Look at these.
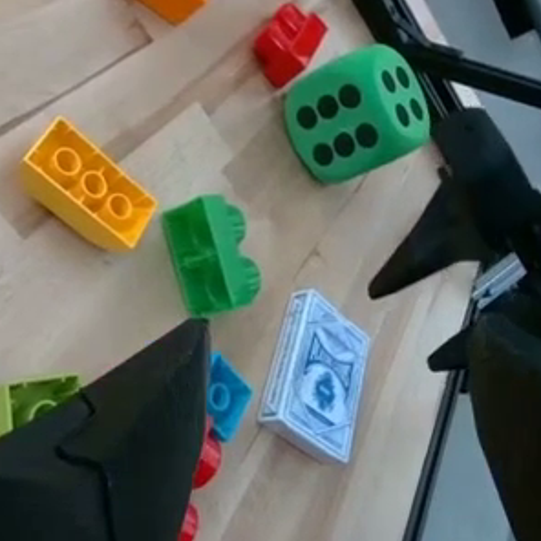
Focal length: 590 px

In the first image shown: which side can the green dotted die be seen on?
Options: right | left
right
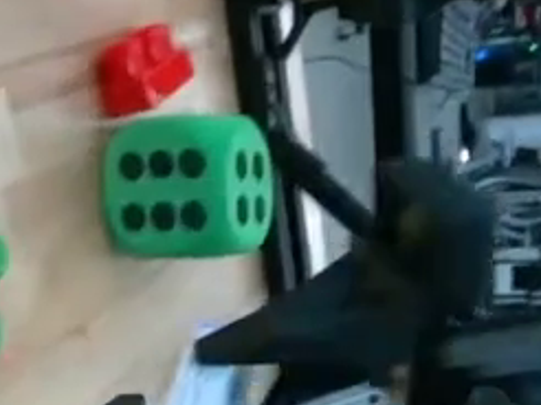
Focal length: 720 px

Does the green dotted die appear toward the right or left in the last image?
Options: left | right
left
